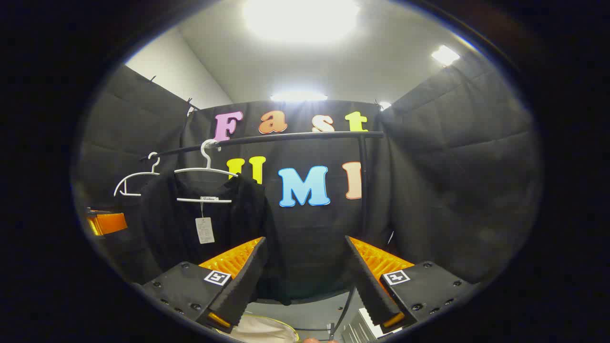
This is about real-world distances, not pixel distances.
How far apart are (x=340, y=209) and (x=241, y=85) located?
2.85 meters

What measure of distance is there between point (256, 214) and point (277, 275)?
0.916 feet

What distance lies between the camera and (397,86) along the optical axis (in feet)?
6.61

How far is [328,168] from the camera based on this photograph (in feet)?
3.56

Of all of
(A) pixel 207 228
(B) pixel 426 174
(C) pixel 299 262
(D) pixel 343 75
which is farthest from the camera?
(D) pixel 343 75

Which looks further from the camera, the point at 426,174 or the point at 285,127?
the point at 285,127

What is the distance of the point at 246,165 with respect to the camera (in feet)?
3.49

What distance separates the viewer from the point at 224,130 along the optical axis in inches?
43.78

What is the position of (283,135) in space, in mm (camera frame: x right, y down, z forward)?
(-56, -111, 358)

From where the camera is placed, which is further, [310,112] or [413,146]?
[310,112]

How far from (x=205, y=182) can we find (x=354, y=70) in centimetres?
269.3

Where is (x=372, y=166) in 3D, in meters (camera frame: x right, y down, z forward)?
(0.495, -0.073, 1.069)

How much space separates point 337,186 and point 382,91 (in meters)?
2.60

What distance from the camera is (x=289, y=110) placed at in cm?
118.5

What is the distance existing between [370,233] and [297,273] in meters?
0.67

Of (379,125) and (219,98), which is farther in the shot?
(219,98)

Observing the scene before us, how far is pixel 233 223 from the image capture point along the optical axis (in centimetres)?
38.1

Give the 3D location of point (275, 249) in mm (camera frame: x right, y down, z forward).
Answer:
(-106, 285, 453)

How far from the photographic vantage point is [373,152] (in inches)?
42.57

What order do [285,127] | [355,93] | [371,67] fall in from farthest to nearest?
[355,93], [371,67], [285,127]

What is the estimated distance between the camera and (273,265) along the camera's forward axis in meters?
0.43

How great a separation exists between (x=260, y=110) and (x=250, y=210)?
3.637 ft

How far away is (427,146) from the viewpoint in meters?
0.64
